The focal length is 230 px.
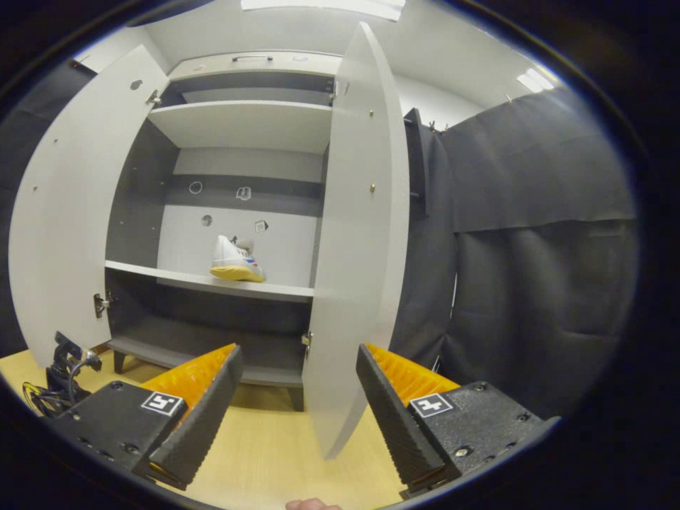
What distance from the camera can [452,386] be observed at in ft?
0.276

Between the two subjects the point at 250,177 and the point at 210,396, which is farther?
the point at 250,177

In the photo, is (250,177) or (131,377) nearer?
(131,377)

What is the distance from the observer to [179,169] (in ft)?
1.859

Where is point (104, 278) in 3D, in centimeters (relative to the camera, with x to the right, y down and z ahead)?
(-48.6, 5.4, 27.8)

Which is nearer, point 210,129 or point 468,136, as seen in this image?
point 210,129

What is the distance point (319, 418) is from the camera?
0.739 feet

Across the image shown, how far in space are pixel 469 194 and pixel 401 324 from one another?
0.795 meters

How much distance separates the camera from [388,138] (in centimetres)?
15.9

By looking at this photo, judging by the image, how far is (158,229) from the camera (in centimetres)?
52.9

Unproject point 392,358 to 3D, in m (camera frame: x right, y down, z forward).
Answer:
(0.034, 0.070, 0.122)

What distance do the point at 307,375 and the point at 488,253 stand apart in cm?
94.9

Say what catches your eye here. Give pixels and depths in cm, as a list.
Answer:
- cabinet shelf (176, 278): 32.2 cm

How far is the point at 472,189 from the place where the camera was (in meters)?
0.954

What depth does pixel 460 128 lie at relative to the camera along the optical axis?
97.4 cm

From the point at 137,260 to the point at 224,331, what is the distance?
1.105ft

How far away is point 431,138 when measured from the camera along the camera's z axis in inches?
43.26

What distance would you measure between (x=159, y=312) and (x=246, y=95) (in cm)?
82.4
